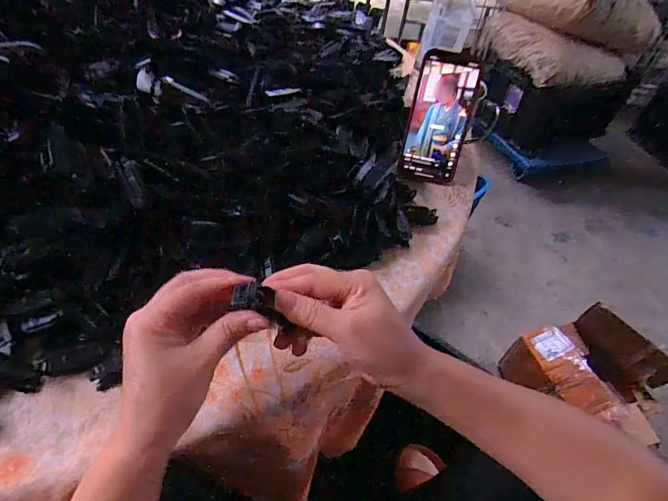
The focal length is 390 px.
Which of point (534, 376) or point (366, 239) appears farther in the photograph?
point (534, 376)

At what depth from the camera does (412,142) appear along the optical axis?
51.3cm

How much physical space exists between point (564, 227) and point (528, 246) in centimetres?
14.2

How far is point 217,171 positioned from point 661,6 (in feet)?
6.583

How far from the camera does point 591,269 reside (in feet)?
4.363

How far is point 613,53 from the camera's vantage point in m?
1.249

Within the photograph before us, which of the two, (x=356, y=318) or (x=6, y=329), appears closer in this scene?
(x=356, y=318)

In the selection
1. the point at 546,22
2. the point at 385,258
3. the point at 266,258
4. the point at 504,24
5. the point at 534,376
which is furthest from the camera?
the point at 504,24

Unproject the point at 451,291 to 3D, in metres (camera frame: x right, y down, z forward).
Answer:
(0.402, 0.142, 1.348)

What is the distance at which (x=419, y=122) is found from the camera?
19.92 inches

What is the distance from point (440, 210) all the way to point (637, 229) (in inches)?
48.59

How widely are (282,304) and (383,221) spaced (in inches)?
7.97

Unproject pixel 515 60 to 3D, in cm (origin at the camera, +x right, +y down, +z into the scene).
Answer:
(63.3, -66.5, 138.4)

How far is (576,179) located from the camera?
1.409 m

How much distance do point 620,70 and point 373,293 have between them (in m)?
1.467

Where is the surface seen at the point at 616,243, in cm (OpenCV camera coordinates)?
(95.1, -2.5, 134.2)

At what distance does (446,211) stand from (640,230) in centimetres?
122.9

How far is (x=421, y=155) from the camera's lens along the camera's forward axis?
514mm

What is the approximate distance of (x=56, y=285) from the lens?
1.014 feet

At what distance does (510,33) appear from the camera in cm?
137.5

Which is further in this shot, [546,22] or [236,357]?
[546,22]

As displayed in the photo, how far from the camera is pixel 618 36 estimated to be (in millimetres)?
1191

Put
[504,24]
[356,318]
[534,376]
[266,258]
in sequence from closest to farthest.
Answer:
[356,318], [266,258], [534,376], [504,24]
